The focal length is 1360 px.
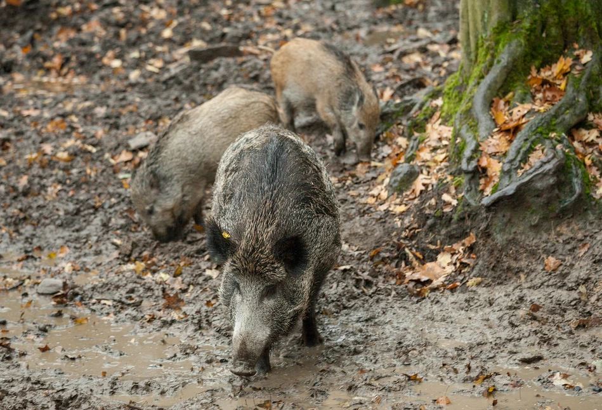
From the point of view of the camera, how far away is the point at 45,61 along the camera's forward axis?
24.9 metres

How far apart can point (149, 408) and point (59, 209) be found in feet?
26.3

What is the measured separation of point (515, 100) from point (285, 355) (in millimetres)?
3210

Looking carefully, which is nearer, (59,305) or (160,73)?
(59,305)

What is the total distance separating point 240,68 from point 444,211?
9654 mm

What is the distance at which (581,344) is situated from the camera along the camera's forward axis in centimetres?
827

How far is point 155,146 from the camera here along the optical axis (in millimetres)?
15023

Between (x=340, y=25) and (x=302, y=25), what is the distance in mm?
732

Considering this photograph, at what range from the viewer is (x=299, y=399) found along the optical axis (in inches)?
326

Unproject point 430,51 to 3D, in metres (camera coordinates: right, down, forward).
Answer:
(1.88, -2.23, 19.70)

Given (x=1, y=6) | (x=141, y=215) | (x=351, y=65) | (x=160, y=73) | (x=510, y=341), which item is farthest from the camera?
(x=1, y=6)

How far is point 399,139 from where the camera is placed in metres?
15.6

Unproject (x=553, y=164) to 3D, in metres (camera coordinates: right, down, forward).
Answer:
(1.90, -0.31, 10.21)

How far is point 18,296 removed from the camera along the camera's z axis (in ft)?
41.3

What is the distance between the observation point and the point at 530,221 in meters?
10.4

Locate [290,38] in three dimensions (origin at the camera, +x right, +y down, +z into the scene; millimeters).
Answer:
(-183, -2822, 23031)

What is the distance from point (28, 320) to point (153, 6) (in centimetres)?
1605

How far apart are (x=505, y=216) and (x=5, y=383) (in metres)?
4.03

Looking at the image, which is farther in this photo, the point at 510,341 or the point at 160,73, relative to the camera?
the point at 160,73

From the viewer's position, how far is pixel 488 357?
8484mm

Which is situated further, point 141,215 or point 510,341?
point 141,215

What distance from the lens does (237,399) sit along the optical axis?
27.7 feet

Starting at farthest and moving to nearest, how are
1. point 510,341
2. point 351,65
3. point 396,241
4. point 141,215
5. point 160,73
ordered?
point 160,73
point 351,65
point 141,215
point 396,241
point 510,341
